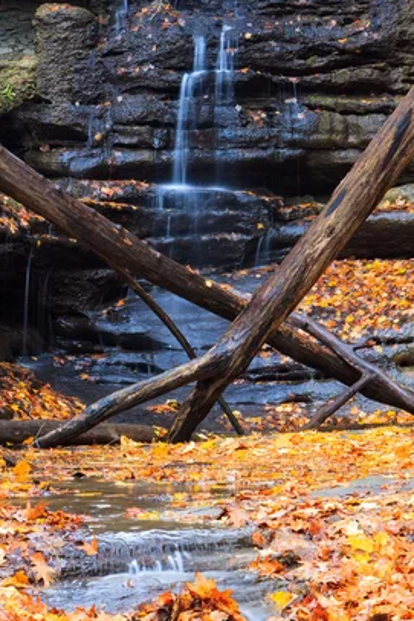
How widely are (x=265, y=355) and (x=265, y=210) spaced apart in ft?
13.2

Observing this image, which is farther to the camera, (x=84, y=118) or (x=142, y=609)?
(x=84, y=118)

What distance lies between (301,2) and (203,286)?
37.3 ft

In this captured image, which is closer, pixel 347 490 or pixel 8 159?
pixel 347 490

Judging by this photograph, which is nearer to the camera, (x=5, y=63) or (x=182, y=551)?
(x=182, y=551)

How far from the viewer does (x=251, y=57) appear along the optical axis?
1969 cm

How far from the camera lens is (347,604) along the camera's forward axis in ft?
12.8

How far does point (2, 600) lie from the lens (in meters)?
3.97

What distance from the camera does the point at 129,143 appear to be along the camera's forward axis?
1922 centimetres

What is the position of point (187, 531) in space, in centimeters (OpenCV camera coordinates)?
(-10, 107, 508)

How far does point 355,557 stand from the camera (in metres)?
4.41

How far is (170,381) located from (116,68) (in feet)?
40.9

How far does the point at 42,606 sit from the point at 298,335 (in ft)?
22.9

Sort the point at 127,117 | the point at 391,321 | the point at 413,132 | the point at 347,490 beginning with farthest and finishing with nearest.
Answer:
1. the point at 127,117
2. the point at 391,321
3. the point at 413,132
4. the point at 347,490

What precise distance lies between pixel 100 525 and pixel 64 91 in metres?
15.5

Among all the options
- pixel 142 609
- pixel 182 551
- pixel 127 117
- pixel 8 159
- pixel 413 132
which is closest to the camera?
pixel 142 609

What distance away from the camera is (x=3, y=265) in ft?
54.2

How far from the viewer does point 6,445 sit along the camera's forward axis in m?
9.39

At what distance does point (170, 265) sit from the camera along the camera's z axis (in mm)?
10374

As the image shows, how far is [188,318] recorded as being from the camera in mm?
16746

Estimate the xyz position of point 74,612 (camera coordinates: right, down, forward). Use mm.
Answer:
(-482, 1096, 3831)

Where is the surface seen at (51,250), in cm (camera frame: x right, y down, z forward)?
(-258, -100, 1727)

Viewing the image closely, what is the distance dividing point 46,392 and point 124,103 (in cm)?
737
